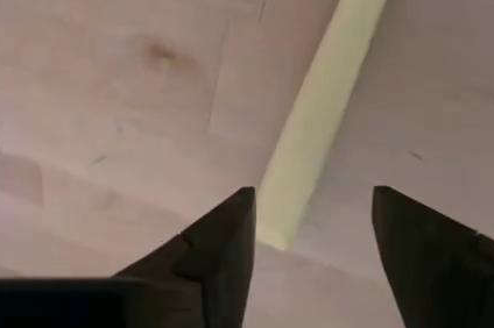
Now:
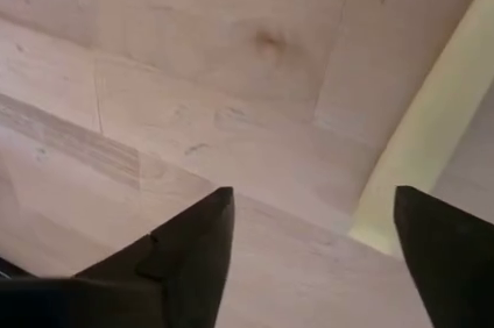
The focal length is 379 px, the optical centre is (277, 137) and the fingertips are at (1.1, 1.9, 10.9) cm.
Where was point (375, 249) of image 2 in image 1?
[268, 245]
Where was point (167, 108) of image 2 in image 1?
[67, 121]
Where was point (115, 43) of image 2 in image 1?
[9, 57]
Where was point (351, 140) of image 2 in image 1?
[244, 144]
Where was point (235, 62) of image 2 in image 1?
[131, 74]
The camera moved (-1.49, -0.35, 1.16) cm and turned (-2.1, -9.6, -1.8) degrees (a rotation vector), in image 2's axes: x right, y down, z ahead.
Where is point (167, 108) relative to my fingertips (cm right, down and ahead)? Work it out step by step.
Match in image 1: (67, 121)
Lens distortion: small, but there's too little parallax to triangulate reliably
Depth by eye ≈ 16.5 cm
Right of the camera = (x − centre x) × depth ÷ focal length = (167 − 277) × 16.5 ÷ 379 = -4.8 cm
Down from the camera = (y − centre y) × depth ÷ focal length = (108 − 137) × 16.5 ÷ 379 = -1.3 cm
From the fingertips = (right, down, depth) − fingertips = (-4.8, -1.3, 16.5) − (1.1, 1.9, 10.9) = (-5.9, -3.2, 5.6) cm
Between the fingers? no
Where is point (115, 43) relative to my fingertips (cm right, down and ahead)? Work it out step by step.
Match in image 1: (9, 57)
Lens distortion: small, but there's too little parallax to triangulate reliably
Depth by eye ≈ 15.6 cm
Right of the camera = (x − centre x) × depth ÷ focal length = (115 − 277) × 15.6 ÷ 379 = -6.7 cm
Down from the camera = (y − centre y) × depth ÷ focal length = (43 − 137) × 15.6 ÷ 379 = -3.9 cm
From the fingertips = (right, down, depth) − fingertips = (-6.7, -3.9, 15.6) − (1.1, 1.9, 10.9) = (-7.8, -5.8, 4.7) cm
Between the fingers? no
